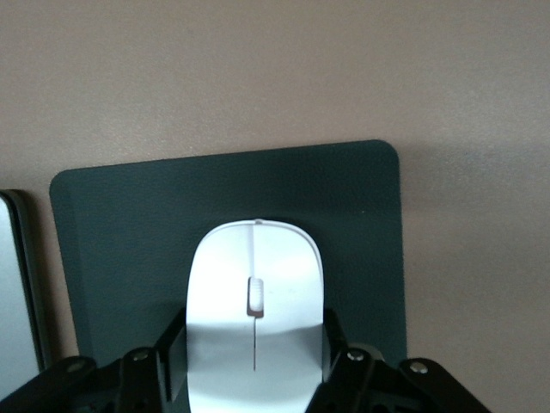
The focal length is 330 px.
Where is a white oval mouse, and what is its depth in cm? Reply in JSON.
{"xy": [254, 318], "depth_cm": 13.7}
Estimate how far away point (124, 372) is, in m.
0.105
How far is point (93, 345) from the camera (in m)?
0.164
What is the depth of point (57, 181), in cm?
15.3
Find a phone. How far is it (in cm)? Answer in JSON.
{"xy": [23, 343], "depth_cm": 15.1}
